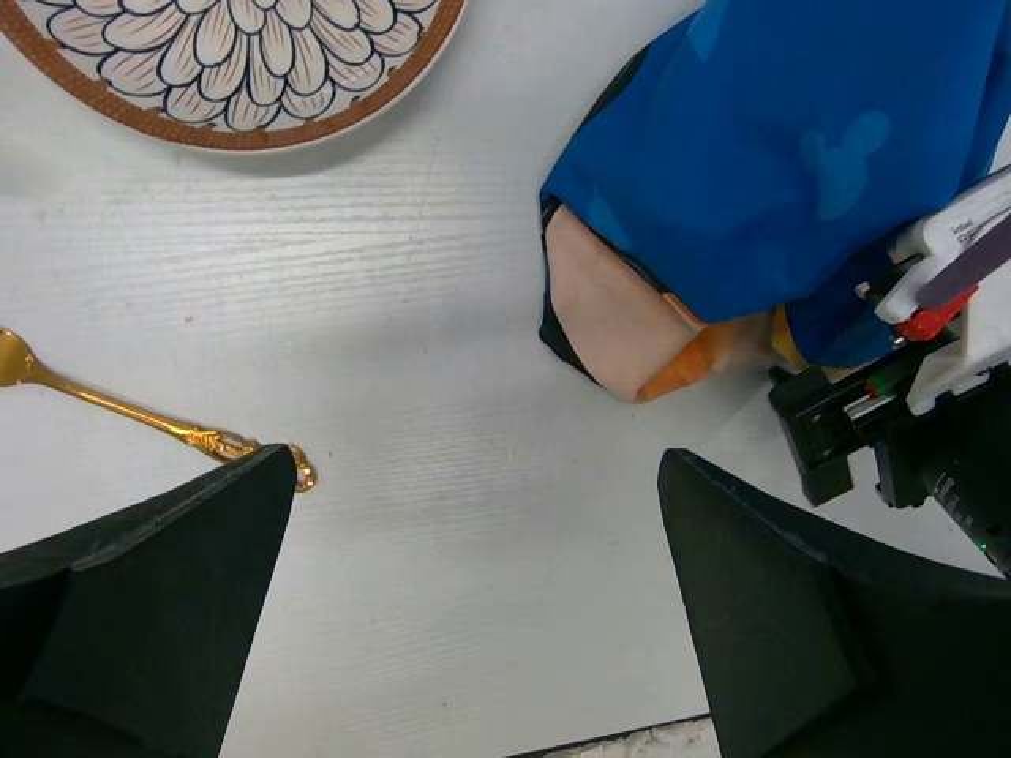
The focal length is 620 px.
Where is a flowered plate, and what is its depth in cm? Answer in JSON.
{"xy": [239, 65], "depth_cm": 27.5}
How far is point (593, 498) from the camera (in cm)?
34.1
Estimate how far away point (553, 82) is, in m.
0.304
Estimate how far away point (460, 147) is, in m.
0.300
